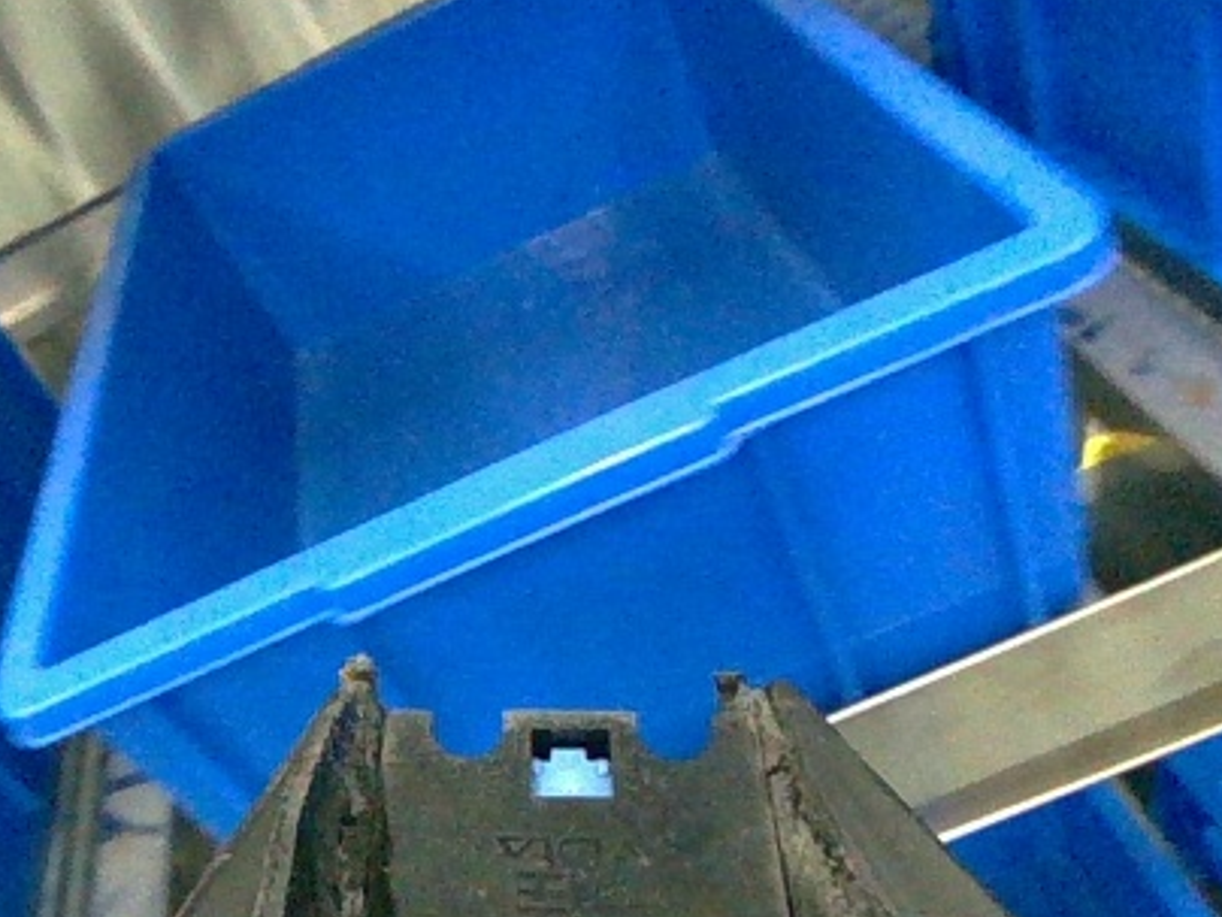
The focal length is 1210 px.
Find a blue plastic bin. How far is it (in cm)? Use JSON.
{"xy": [579, 346], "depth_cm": 66.1}
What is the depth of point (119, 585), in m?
0.434
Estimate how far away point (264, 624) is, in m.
0.324
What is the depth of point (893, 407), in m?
0.326
